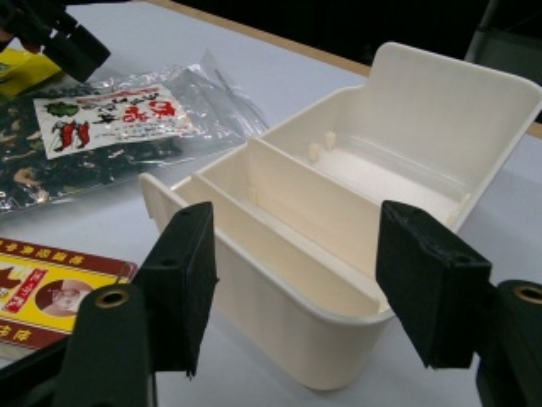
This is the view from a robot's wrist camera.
The camera is separated from the surface at (309, 50) by 558 millimeters.
The camera is separated from the surface at (383, 39) by 2138 millimeters.
The distance from the surface at (453, 287) to the surface at (104, 119) is 323 millimeters.
In the real scene, the surface at (517, 221) and the surface at (309, 50) are separated by 390 millimeters, point to point.
